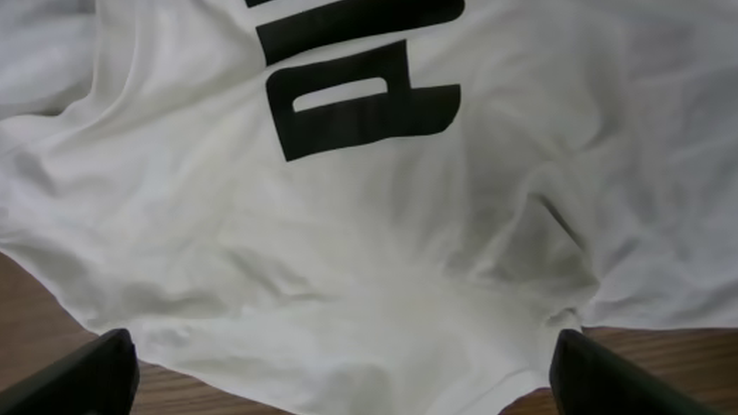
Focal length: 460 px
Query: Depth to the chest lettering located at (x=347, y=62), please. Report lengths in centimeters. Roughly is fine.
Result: In camera coordinates, the chest lettering located at (x=347, y=62) has a depth of 20 centimeters.
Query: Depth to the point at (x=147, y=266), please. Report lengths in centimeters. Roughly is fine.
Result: In camera coordinates, the point at (x=147, y=266) has a depth of 22 centimeters.
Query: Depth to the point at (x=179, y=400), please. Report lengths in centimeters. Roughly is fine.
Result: In camera coordinates, the point at (x=179, y=400) has a depth of 26 centimeters.
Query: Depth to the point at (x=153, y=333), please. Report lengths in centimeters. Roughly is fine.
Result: In camera coordinates, the point at (x=153, y=333) has a depth of 24 centimeters.
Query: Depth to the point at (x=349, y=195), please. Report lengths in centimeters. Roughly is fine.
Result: In camera coordinates, the point at (x=349, y=195) has a depth of 22 centimeters.
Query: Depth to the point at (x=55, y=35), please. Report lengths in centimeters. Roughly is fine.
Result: In camera coordinates, the point at (x=55, y=35) has a depth of 17 centimeters.
